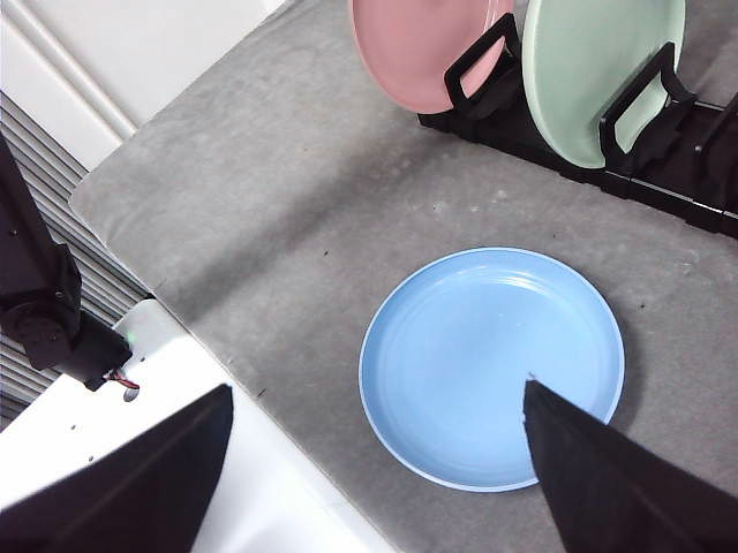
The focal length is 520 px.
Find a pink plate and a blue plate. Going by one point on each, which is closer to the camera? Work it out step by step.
Pink plate: pixel (421, 39), depth ≈ 53.0 cm
Blue plate: pixel (490, 369), depth ≈ 41.0 cm
Depths: 41.0 < 53.0
Answer: blue plate
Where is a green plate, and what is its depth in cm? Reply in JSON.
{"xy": [594, 69], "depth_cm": 44.0}
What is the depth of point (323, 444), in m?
0.43
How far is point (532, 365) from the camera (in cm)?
40.1
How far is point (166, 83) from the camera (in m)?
1.51
